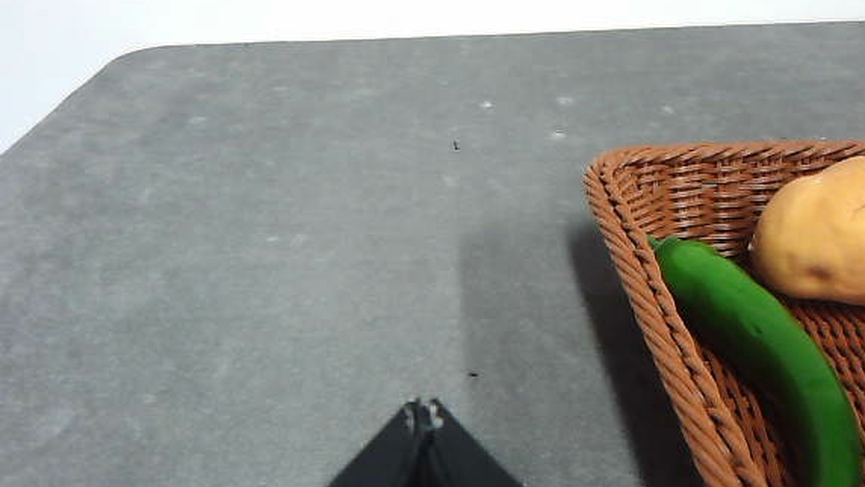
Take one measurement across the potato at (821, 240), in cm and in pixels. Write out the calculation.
Real size ~ 5.5 cm
Edge pixels: (821, 171), (821, 298)
Apparent size = 298 - 171 = 127 px
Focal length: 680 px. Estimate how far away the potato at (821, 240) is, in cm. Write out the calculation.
Depth = focal length * real size / apparent size = 680 * 5.5 / 127 = 29.4 cm
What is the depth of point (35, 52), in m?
0.716
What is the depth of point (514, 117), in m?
0.539
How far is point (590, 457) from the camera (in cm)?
26.4
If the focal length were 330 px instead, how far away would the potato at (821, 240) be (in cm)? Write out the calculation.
Depth = focal length * real size / apparent size = 330 * 5.5 / 127 = 14.3 cm
